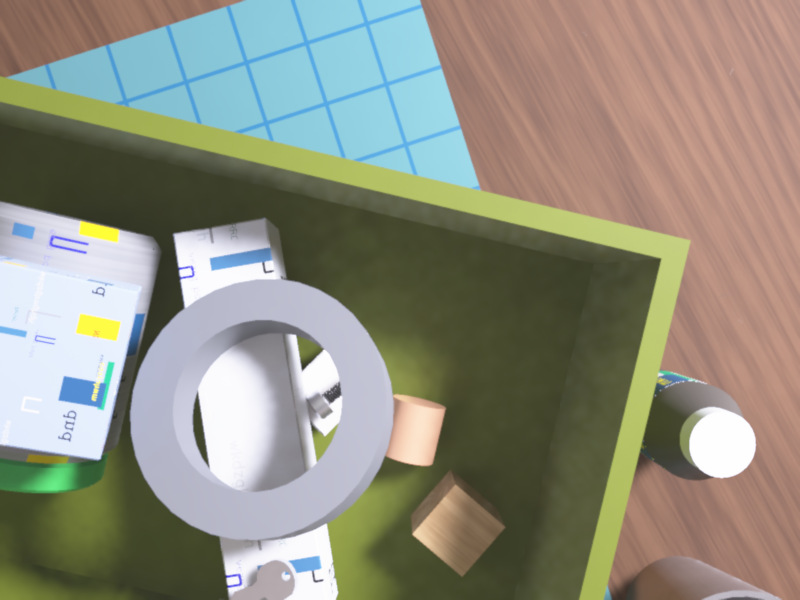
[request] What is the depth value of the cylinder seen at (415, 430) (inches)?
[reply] about 17.3 in
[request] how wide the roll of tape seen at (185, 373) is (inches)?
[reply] about 4.6 in
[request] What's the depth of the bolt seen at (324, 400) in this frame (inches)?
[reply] about 16.6 in
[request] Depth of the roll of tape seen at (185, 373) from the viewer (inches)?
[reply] about 14.7 in
